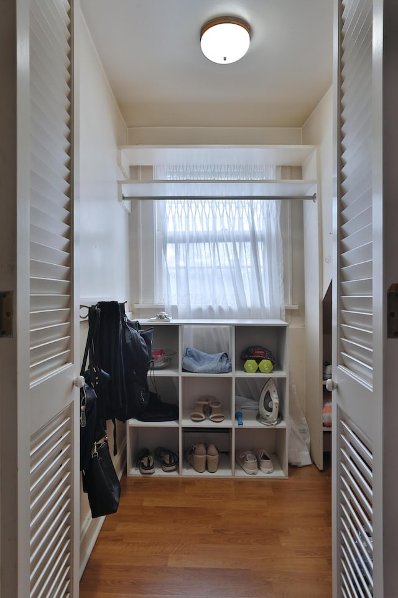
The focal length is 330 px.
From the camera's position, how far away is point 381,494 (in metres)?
0.68

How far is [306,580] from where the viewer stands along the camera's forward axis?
1.45 metres

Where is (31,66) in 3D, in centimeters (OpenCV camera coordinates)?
(-41, -56, 79)

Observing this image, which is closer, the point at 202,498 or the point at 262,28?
the point at 262,28

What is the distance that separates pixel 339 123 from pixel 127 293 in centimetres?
190

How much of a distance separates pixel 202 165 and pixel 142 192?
55 cm

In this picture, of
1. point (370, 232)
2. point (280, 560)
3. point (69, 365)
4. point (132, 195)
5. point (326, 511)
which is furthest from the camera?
point (132, 195)

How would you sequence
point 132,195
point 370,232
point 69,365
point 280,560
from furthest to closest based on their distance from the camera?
point 132,195
point 280,560
point 69,365
point 370,232

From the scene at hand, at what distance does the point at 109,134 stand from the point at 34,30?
1.37 m

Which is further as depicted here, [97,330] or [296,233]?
[296,233]

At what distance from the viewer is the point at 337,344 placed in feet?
3.44

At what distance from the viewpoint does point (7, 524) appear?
67cm

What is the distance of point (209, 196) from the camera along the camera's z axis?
7.98ft

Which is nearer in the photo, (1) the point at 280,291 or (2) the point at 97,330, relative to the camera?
(2) the point at 97,330

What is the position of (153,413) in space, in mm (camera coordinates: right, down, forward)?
(-326, 815, 2334)

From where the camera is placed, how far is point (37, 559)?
81 centimetres

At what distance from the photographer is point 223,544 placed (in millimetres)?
1651

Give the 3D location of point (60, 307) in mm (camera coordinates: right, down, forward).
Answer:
(-420, 25, 989)

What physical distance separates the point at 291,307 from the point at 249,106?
1.53 metres

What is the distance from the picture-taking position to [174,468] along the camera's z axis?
2297 millimetres

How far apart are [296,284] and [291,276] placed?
0.09m

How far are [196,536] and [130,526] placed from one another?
369 mm

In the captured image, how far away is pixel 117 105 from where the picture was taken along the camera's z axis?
2322mm
